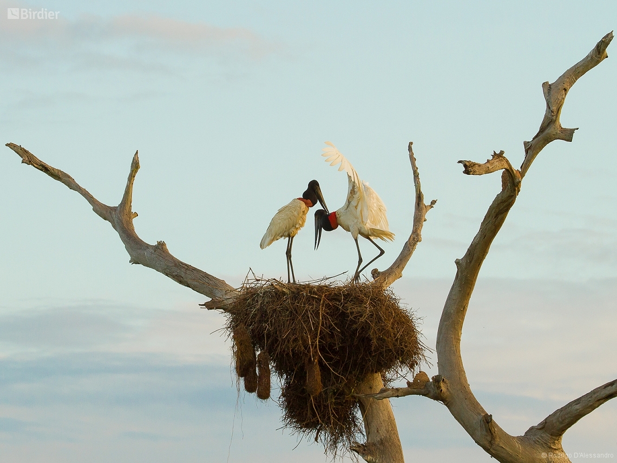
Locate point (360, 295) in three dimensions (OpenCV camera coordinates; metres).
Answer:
(0.53, 0.65, 16.55)

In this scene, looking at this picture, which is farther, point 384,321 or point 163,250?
point 163,250

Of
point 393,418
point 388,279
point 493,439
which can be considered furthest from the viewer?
point 388,279

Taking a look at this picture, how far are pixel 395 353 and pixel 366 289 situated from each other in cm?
74

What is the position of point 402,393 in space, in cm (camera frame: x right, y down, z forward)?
(88, 152, 1514)

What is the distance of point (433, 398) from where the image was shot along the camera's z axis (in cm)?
1562

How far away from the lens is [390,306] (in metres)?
16.8

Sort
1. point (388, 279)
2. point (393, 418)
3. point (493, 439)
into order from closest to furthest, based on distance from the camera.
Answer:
point (493, 439), point (393, 418), point (388, 279)

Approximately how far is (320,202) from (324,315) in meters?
5.71

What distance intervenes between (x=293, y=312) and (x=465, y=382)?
1.84m

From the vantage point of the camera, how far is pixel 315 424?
1747 centimetres

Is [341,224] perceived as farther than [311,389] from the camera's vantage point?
Yes

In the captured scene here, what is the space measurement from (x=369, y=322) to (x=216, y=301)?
2355mm

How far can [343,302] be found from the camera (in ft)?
53.8

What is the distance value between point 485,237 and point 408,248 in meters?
6.46

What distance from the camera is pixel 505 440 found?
593 inches

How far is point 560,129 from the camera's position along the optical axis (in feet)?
52.1

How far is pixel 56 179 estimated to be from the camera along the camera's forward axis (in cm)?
2261

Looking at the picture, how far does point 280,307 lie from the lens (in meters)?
16.3

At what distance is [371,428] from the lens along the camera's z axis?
57.9 ft

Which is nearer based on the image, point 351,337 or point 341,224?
point 351,337

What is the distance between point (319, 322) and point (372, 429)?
2.27 meters

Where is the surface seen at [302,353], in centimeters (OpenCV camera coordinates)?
(-6, 121, 1603)
